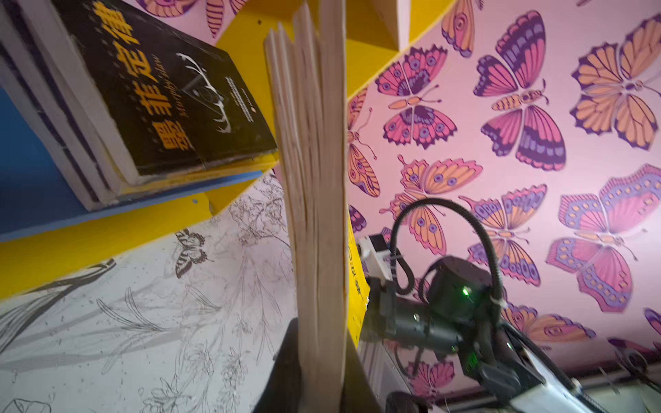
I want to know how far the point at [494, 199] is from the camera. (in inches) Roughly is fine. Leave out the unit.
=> 22
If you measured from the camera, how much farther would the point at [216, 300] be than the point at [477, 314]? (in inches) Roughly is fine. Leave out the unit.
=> 3
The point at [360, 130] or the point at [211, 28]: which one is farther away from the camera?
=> point at [360, 130]
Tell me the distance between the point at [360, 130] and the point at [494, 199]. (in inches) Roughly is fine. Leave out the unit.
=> 15
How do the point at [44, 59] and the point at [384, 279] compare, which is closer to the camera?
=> point at [44, 59]
